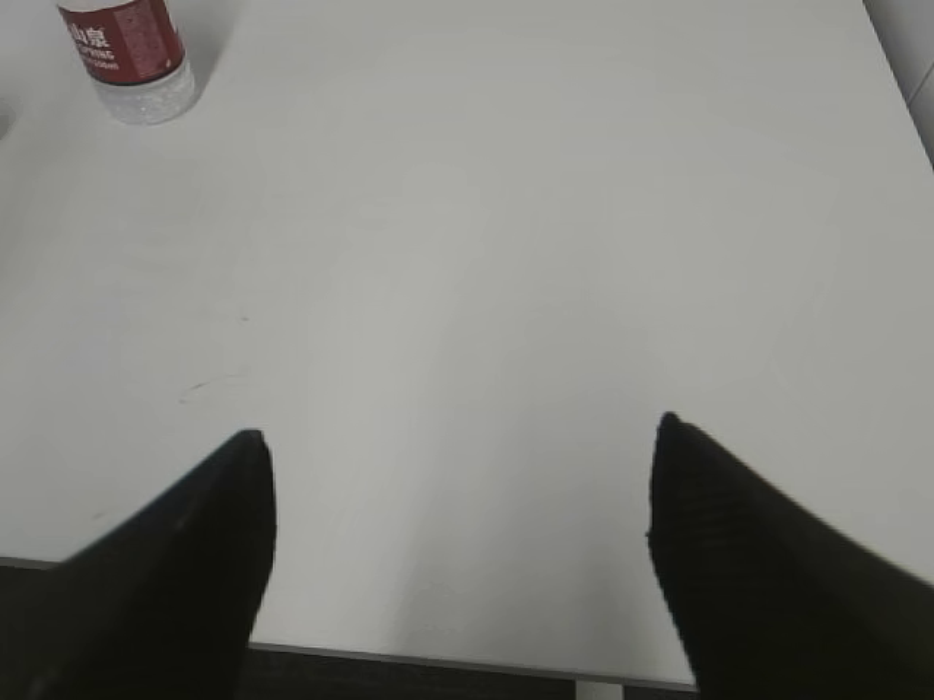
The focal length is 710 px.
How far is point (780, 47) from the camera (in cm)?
55.8
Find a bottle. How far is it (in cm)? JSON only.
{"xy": [127, 43], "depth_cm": 42.7}
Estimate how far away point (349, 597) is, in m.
0.303
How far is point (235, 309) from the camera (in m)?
0.389
